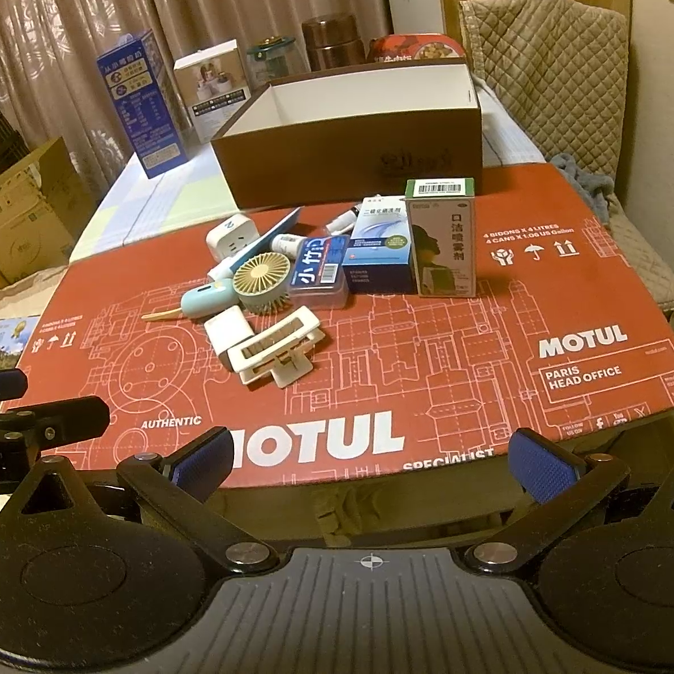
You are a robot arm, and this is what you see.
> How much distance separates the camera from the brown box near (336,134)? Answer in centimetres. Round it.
Roughly 46cm
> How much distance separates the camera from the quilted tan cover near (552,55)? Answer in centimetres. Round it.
Roughly 73cm
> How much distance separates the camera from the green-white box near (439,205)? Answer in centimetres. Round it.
Roughly 32cm
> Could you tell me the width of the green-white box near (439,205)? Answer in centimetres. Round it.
Roughly 5cm
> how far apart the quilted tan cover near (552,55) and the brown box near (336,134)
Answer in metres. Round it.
Roughly 0.64m
